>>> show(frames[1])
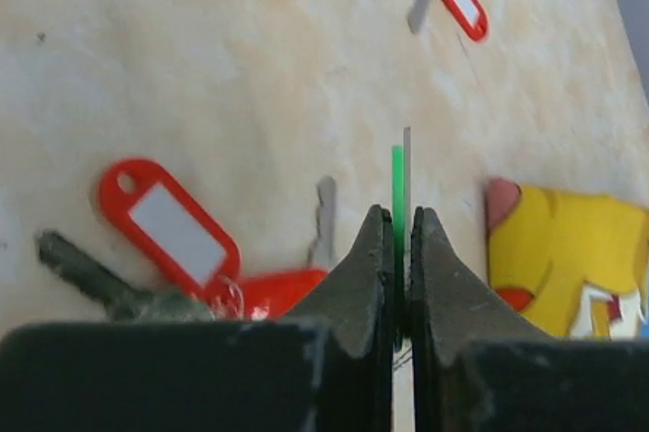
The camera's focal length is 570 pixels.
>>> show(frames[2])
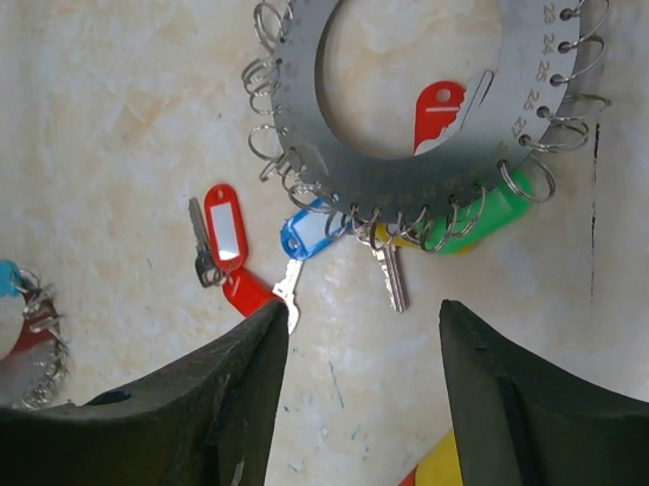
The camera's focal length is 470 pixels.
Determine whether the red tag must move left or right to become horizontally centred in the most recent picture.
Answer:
right
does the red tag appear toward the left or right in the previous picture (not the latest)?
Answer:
left
